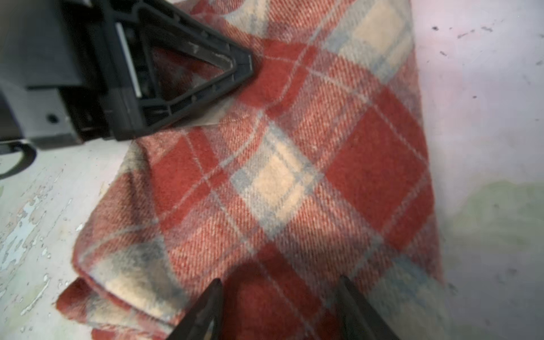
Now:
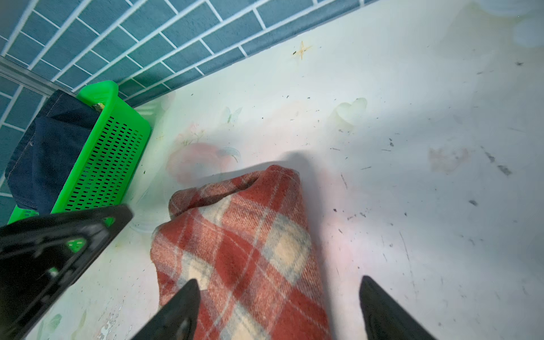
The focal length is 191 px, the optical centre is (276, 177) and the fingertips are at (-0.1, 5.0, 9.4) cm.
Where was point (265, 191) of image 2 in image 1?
out of view
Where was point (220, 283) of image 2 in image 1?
[242, 112]
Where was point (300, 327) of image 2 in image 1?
[386, 149]
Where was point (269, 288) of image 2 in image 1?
[331, 95]
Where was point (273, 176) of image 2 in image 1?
out of view
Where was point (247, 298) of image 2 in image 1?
[287, 121]
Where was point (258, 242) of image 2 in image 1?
[321, 32]
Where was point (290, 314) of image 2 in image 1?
[373, 127]
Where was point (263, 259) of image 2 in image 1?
[325, 54]
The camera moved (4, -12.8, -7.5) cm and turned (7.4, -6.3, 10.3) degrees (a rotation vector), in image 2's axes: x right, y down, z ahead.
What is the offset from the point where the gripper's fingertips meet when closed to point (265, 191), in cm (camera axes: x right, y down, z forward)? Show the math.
In image 1: out of view, so can't triangulate
Depth: about 18.8 cm
Right of the camera = (x - centre x) * depth / focal length = (265 - 276) * 18.8 / 191 = -1.1 cm
Down from the camera = (y - centre y) * depth / focal length = (191 - 177) * 18.8 / 191 = 1.4 cm
Offset = (right, down, depth) - fingertips = (-1.1, 1.4, 18.8) - (-0.1, 5.0, 9.4) = (-1.0, -3.6, 9.4) cm
Between the fingers? no
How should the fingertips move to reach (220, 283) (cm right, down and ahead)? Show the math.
In image 1: (242, 112)
Lens distortion: small
Corrected for the turn = (242, 112) rotated by (-7.4, 6.3, -10.3) degrees = (256, 144)
Parallax in y = 144 - 283 = -139 px
Pixels from centre = 144 - 177 = -33 px
Depth = (focal length * move down - pixels from centre * move ahead) / parallax = (191 * (-12.8) - (-33) * (-7.5)) / (-139) = (-2444.8 - 247.5) / (-139) = -2692.3 / (-139) = 19.4 cm
Right of the camera: about -5.7 cm
Down from the camera: about 10.1 cm
Offset = (right, down, depth) - fingertips = (-5.7, 10.1, 19.4) - (-0.1, 5.0, 9.4) = (-5.6, 5.1, 10.0) cm
Between the fingers? no
